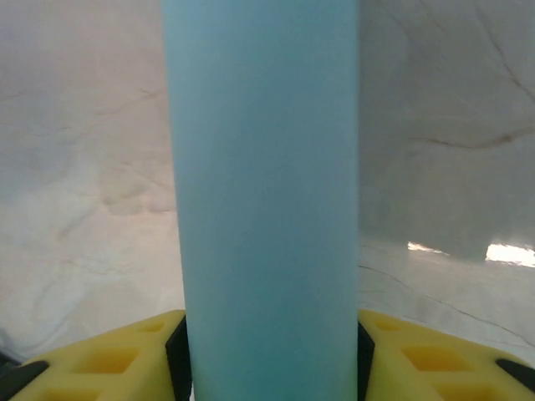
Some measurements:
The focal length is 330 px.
Which ways, and how much each, should the gripper shift so its fingertips land on the blue paper near (263, 210), in metres? Number only. Count right and down and forward as positive.
(-0.001, -0.041, -0.008)
